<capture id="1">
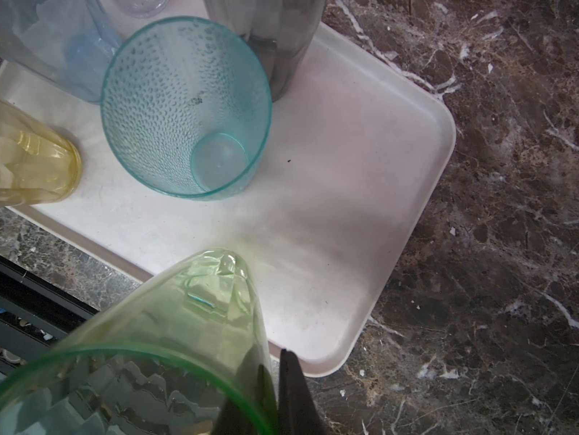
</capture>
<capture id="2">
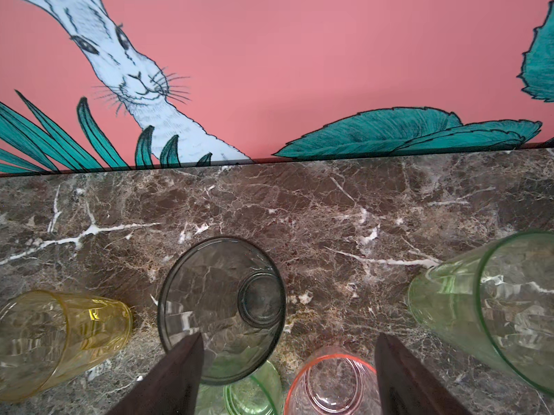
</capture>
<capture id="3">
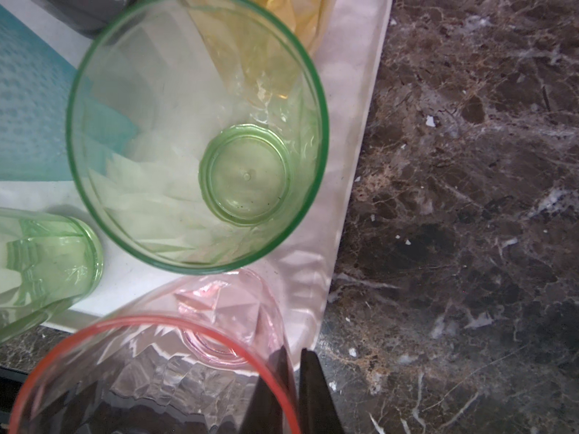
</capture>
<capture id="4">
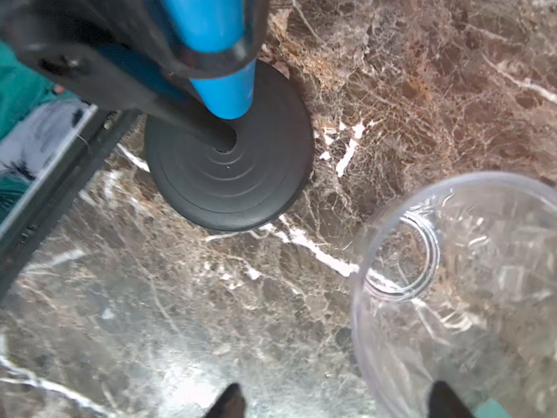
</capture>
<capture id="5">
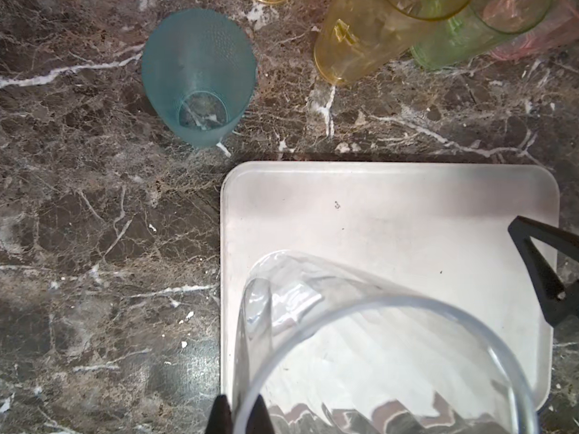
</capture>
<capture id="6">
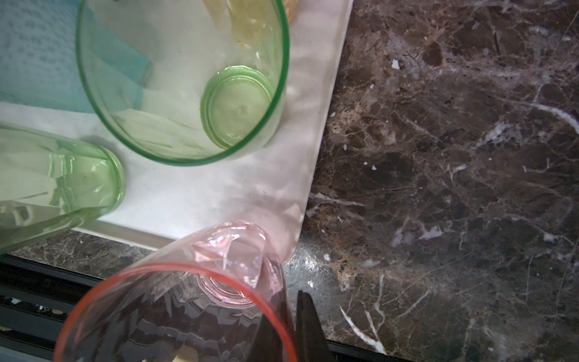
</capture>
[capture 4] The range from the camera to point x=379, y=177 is 23.2cm.
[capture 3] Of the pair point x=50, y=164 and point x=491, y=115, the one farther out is point x=491, y=115.
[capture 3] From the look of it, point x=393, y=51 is 17.1cm from the camera.
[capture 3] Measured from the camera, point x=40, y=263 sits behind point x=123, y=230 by 4.4cm.
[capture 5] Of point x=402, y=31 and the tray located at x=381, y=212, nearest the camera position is point x=402, y=31.
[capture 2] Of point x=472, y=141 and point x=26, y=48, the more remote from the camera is point x=472, y=141.
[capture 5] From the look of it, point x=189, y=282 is 32.5cm from the camera.
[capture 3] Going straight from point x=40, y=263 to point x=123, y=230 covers 8.8cm.
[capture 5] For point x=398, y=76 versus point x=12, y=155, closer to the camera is point x=12, y=155.
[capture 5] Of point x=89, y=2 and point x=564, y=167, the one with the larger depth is point x=564, y=167.
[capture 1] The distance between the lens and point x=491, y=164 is 27.0cm.
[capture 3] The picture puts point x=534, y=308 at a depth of 16.9cm.
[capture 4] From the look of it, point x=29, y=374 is 26.7cm from the camera.
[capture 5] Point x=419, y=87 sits 38.8cm from the camera.
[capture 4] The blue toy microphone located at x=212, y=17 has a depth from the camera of 7.3cm.
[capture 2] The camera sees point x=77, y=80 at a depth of 24.2cm.
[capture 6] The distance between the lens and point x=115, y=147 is 17.5cm.
